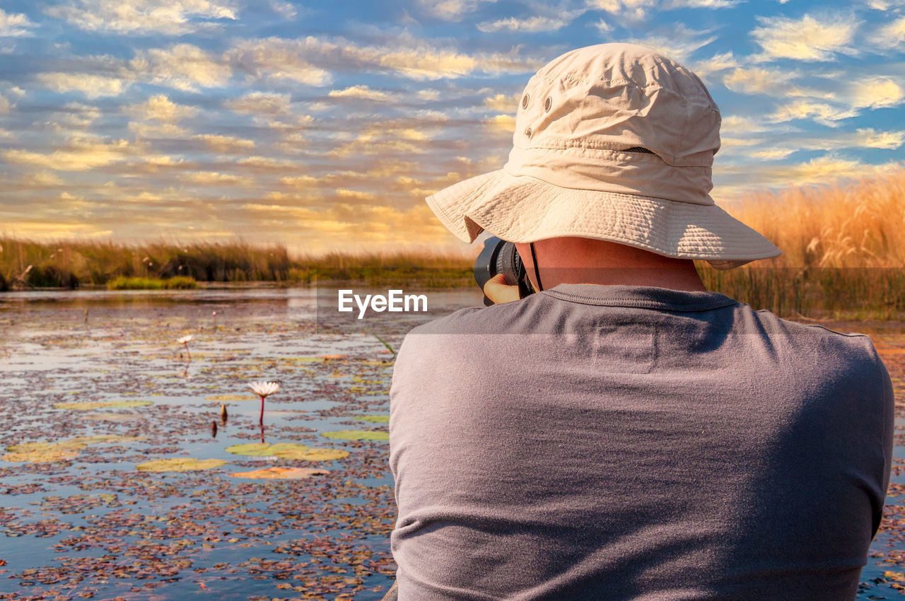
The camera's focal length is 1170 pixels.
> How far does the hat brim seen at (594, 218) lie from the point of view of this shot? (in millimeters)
~1029 mm
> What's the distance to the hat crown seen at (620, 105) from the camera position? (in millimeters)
~1063 mm
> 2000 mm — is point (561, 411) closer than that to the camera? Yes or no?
Yes
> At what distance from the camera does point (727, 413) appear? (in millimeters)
~942 mm
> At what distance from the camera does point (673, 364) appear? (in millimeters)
~950 mm
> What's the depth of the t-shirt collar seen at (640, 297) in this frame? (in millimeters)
~967 mm
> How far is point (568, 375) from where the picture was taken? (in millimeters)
~948 mm
